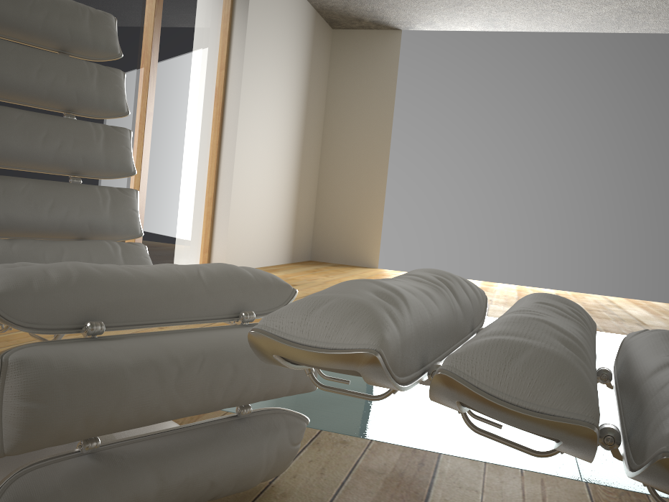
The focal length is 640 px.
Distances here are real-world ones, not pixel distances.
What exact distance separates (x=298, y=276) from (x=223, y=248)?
641 millimetres

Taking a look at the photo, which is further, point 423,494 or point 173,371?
point 423,494

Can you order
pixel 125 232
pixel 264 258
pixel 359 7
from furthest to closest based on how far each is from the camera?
pixel 359 7 → pixel 264 258 → pixel 125 232

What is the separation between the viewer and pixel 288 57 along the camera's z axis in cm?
553

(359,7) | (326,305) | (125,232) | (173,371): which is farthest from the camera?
(359,7)

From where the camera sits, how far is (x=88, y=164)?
4.83 ft

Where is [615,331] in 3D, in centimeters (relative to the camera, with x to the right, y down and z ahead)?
(160, 46, 367)

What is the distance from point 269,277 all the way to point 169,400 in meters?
0.35

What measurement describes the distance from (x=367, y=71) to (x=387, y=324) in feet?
20.7

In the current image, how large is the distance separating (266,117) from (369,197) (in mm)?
1752

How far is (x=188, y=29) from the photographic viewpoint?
13.6 ft

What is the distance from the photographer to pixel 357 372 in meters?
0.55

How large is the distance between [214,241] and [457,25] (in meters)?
3.27

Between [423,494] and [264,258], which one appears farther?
[264,258]

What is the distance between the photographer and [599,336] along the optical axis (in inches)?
134

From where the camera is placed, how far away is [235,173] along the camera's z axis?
4739mm

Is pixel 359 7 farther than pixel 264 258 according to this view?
Yes

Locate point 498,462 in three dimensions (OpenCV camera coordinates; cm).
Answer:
(36, 46, 140)

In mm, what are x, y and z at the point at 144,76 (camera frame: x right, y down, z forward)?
(-1125, -1034, 3734)

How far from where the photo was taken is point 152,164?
155 inches

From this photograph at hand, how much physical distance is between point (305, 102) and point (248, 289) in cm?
518

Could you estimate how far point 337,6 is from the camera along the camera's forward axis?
591cm

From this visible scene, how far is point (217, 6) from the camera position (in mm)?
4493
